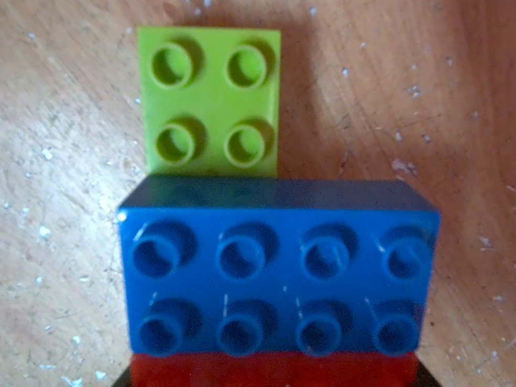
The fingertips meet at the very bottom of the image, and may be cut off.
- Is the separation between the lime brick near (207,69) and the tool tip below 20 centimetres?
= yep
